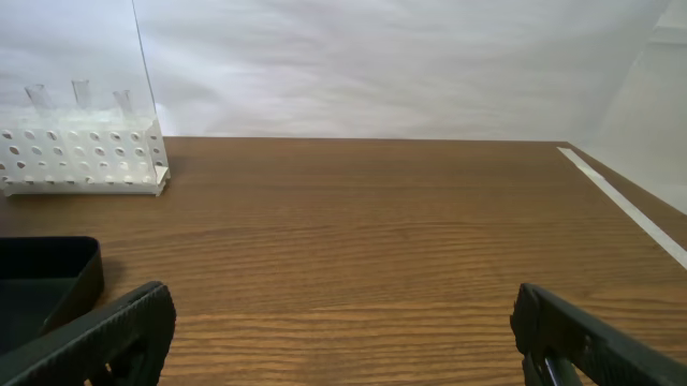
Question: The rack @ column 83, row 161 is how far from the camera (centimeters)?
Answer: Its depth is about 40.6 cm.

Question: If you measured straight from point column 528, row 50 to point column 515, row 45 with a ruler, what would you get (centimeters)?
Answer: Roughly 2.7 cm in a straight line.

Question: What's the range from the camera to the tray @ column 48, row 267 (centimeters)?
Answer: I'd say 30.6 cm.

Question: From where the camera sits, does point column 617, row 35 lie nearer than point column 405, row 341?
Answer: No.

